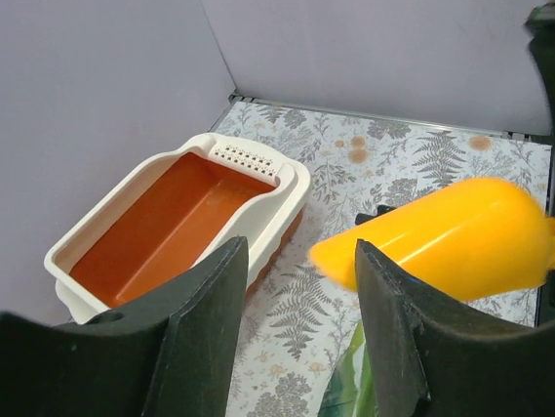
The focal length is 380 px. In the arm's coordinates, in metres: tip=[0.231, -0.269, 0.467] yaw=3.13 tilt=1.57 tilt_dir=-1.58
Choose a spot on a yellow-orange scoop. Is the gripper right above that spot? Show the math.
Yellow-orange scoop: at (478, 239)
Spot straight below the gripper: (355, 407)
Error right in the picture: about 0.071 m
Error up in the picture: about 0.007 m
Picture right, in the arm's axes = (cos(yaw), sin(yaw)) = (cos(3.13), sin(3.13)) = (-1.000, 0.012)
Picture up, in the arm's axes = (-sin(yaw), cos(yaw)) = (-0.012, -1.000)
Move = error right * picture right + error up * picture up = 0.071 * (-1.000, 0.012) + 0.007 * (-0.012, -1.000) = (-0.071, -0.006) m
Target = tip + move = (0.231, -0.269) + (-0.071, -0.006) = (0.160, -0.275) m
Distance to move = sqrt((-0.071)^2 + (-0.006)^2) = 0.071 m
Lined up (within 0.02 m)? 0.071 >= 0.02, so no
